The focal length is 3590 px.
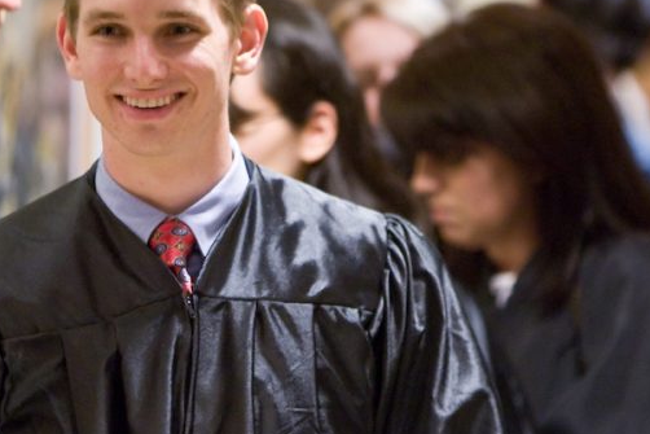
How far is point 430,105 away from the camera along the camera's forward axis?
838 centimetres

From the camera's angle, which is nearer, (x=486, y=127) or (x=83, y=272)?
(x=83, y=272)

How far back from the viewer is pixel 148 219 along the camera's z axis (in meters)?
5.96

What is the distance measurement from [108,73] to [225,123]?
30cm

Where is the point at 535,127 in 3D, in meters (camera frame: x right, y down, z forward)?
(0.48, -0.20, 8.22)

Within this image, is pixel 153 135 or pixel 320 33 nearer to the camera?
pixel 153 135

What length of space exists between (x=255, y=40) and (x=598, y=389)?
204cm

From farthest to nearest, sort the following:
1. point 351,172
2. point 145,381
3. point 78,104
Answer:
point 78,104 → point 351,172 → point 145,381

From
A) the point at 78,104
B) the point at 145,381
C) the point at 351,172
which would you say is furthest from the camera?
the point at 78,104

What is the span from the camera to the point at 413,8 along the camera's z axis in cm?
1079

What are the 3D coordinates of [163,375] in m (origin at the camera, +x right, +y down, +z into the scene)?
(-0.26, 0.26, 5.80)

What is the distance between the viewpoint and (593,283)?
8.08 m

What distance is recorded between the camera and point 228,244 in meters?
5.97

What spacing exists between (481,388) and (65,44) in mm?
915

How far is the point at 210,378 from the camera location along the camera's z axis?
5.83 meters

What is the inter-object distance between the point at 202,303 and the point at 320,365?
0.23 meters

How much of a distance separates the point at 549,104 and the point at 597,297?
1.60 feet

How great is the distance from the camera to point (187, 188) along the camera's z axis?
598 centimetres

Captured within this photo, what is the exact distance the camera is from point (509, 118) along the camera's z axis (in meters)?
8.24

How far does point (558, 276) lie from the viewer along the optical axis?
26.7 ft

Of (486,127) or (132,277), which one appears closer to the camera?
(132,277)

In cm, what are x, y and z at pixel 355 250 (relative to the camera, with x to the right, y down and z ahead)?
(5, 6, 612)

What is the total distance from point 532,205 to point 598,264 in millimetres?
308
